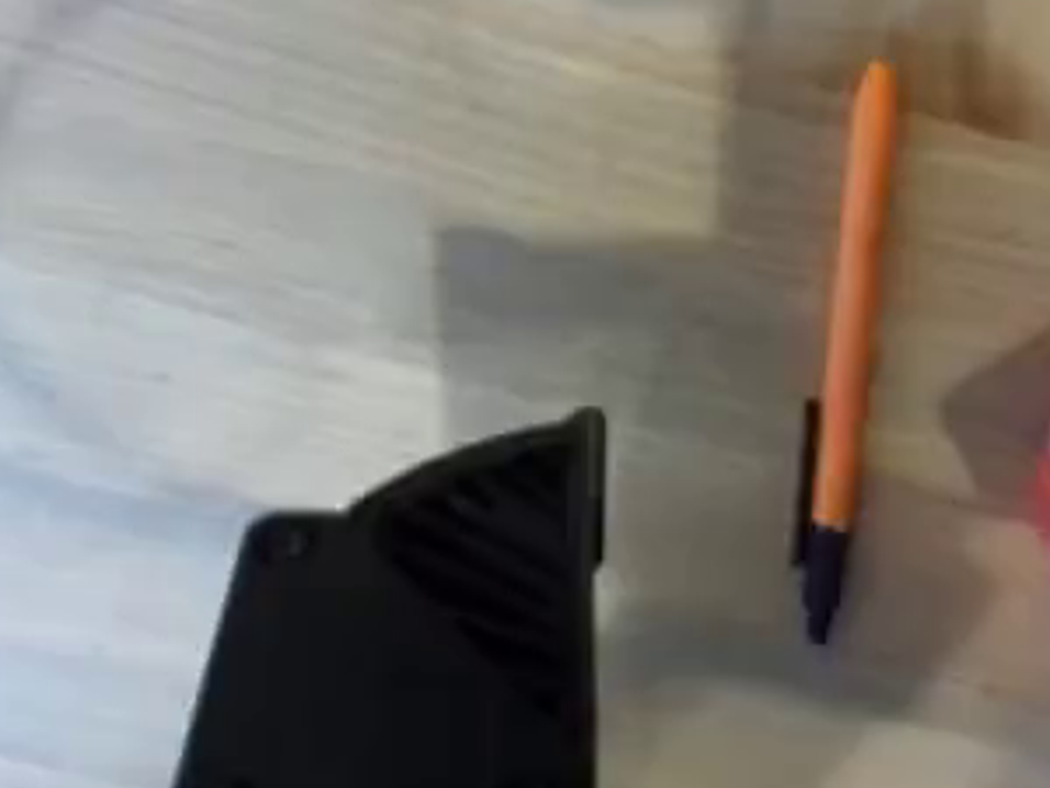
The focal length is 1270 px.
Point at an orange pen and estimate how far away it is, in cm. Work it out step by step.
Pixel: (845, 323)
Edges: (811, 638), (880, 61)
Apparent size = √((880 - 811)² + (638 - 61)²) = 581 px
Real size ≈ 14.3 cm
Depth = focal length × real size / apparent size = 1270 × 14.3 / 581 = 31.3 cm
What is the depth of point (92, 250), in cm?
31.3
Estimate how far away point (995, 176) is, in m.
0.31
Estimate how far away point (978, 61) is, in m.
0.30
